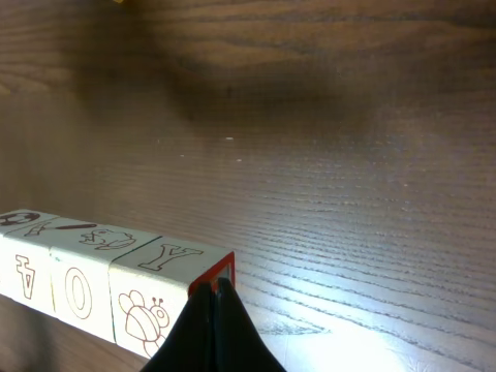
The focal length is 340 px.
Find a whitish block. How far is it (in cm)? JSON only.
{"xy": [157, 274], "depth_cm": 9.8}
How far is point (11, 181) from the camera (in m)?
0.400
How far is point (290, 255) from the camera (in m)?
0.228
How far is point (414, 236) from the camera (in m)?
0.189
